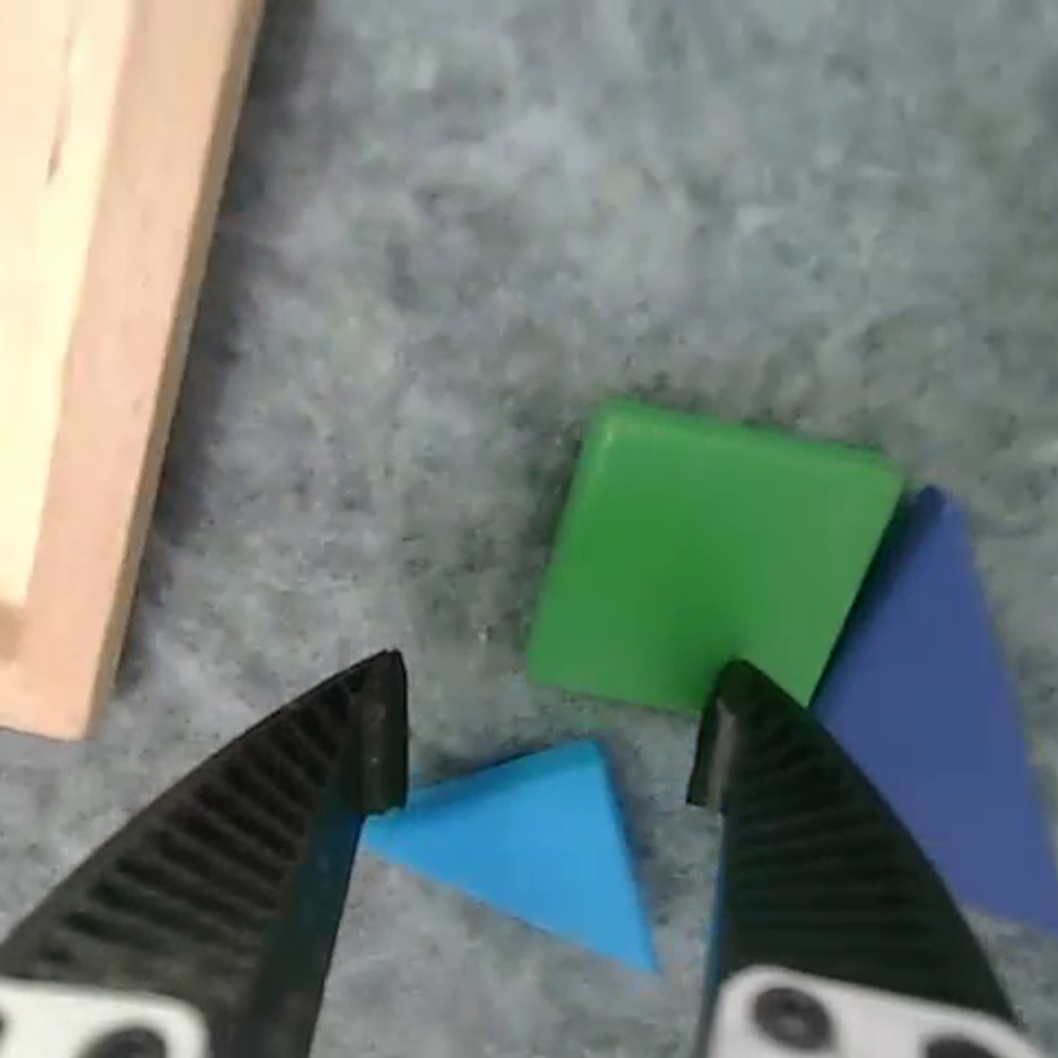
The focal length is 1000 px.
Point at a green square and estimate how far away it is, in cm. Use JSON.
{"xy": [710, 554], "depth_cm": 11.3}
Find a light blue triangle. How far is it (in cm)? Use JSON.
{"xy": [536, 838], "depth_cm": 13.1}
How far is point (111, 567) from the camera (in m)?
0.12
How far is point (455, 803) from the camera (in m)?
0.13
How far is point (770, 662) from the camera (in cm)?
11.9
